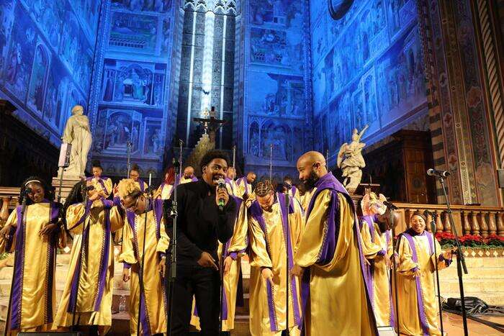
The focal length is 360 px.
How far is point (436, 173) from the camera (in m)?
3.668
